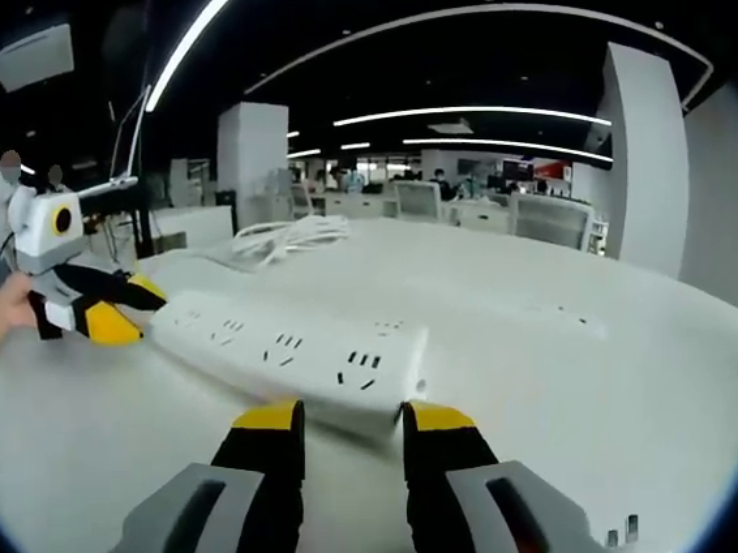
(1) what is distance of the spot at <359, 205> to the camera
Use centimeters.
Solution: Somewhere near 277.1 cm.
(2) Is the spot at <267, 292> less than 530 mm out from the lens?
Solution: yes
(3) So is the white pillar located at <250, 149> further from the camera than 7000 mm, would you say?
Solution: no
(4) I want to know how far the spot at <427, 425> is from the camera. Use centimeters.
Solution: Close to 8.6 cm.
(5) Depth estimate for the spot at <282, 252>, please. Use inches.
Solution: Roughly 16.5 in from the viewpoint.
